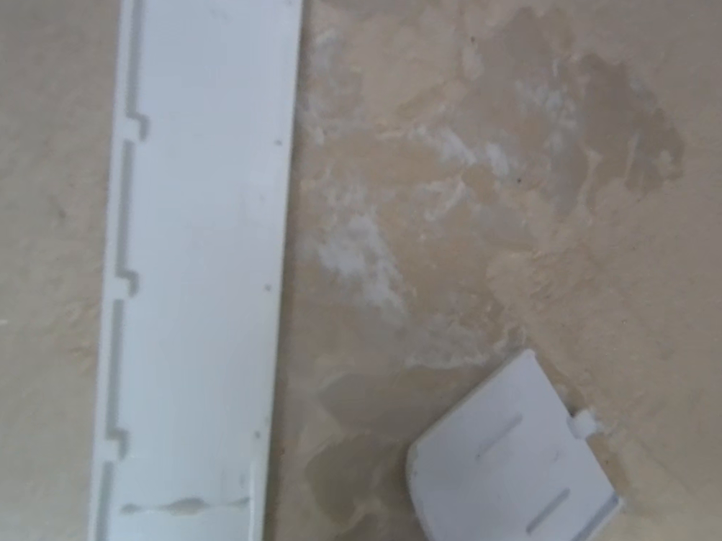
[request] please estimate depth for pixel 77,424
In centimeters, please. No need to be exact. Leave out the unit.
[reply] 10
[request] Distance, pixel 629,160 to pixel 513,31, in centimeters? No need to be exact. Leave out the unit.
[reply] 4
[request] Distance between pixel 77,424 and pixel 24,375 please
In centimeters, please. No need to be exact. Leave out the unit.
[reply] 1
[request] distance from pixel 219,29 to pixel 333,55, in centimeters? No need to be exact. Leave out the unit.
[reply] 2
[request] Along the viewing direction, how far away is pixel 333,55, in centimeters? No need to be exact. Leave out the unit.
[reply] 11
